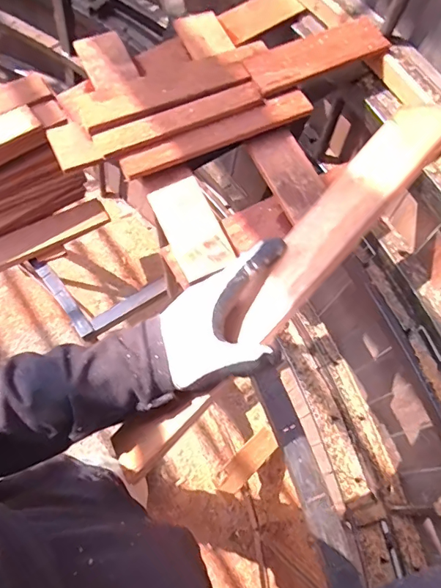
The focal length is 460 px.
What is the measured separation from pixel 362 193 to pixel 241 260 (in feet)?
0.40

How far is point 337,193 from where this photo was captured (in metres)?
0.42

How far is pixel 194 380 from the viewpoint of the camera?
1.213 feet

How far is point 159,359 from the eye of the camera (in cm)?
37.0

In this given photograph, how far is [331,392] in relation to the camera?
1.06 meters

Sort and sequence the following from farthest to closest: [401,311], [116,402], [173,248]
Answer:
1. [401,311]
2. [173,248]
3. [116,402]

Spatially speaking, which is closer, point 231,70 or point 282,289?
point 282,289

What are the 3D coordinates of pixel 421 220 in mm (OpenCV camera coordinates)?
(345, -126, 785)

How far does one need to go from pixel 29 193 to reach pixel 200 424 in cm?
74.5

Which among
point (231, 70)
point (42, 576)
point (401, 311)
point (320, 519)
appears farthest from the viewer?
point (401, 311)

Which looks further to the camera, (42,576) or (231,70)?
(231,70)

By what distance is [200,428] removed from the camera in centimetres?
127.9

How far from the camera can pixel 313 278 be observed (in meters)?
0.39

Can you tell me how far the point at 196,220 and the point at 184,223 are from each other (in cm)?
1.6

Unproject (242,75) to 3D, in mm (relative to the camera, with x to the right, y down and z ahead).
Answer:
(29, -297, 622)

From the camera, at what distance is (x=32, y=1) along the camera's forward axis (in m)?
1.34

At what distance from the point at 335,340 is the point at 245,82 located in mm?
655

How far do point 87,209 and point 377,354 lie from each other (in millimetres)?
687

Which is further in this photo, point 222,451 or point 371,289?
point 222,451

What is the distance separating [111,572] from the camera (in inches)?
10.88

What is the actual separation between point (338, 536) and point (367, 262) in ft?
1.73

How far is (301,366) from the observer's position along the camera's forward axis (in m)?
1.10

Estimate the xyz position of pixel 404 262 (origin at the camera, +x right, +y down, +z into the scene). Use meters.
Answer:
(0.328, -0.055, 0.814)
